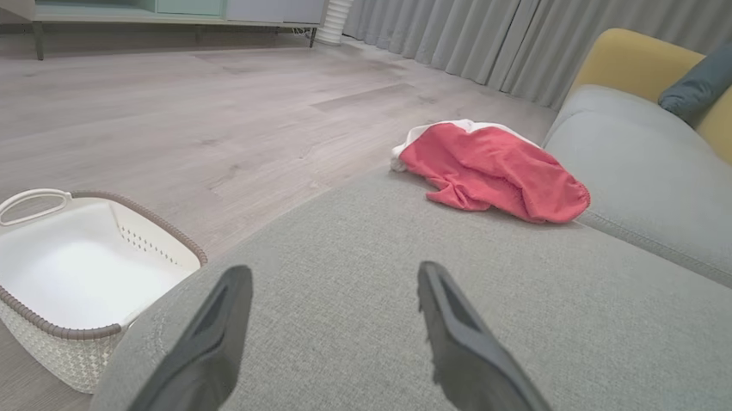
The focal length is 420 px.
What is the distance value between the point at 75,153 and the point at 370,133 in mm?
1095

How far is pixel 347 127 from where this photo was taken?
179.9 centimetres

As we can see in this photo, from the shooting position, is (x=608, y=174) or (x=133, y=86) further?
(x=133, y=86)

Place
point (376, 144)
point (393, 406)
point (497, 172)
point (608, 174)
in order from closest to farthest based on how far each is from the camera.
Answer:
point (393, 406) < point (497, 172) < point (608, 174) < point (376, 144)

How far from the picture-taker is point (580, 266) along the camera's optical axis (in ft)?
1.321

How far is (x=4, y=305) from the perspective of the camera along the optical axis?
0.448 metres

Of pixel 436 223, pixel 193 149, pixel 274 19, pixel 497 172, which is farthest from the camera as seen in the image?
pixel 274 19

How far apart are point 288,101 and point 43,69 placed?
939mm

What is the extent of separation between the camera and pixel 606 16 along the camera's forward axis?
3.342 m

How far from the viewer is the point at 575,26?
11.298 feet

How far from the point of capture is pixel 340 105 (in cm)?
204.4

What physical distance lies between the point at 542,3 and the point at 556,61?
462 millimetres

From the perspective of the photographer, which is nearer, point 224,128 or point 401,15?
point 224,128

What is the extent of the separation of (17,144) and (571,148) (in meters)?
1.392

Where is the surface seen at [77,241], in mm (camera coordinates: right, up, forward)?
(-462, -56, 632)

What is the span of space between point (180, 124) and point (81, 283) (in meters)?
0.901

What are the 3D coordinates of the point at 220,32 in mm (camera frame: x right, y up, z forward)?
(-957, 1140, 2776)

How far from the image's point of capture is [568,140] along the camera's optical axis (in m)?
1.175

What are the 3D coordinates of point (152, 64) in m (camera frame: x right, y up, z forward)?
(-0.941, 0.627, 1.827)

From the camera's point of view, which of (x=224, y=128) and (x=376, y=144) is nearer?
(x=224, y=128)

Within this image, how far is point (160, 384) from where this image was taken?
0.218 feet

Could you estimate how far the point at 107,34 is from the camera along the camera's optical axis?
203.5 centimetres

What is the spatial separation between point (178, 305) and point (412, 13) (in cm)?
405.5
